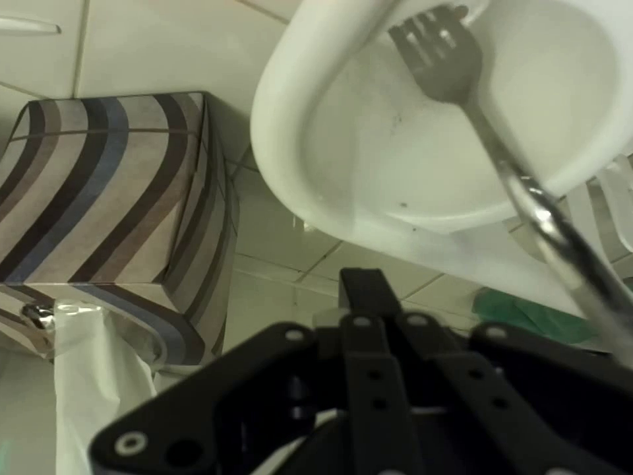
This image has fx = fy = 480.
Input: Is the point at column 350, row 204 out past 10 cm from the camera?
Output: Yep
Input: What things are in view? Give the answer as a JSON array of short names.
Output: ["metal fork", "white basin-like object", "striped box", "whitish plastic", "green object", "pale tiles", "black gripper"]
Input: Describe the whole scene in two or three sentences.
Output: A black gripper reaches in from the bottom of the view over a pale tiled surface. A metal fork rests across a white basin-like object at the upper right, and a box with wavy brown, grey and cream stripes sits on the left. Some clear or whitish plastic hangs near the box, and something green lies at the right.
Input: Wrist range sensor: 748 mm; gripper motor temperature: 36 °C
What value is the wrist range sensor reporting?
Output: 748 mm
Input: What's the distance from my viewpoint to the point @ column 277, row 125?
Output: 15.3 cm
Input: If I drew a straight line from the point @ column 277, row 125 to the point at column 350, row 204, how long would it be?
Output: 5.2 cm
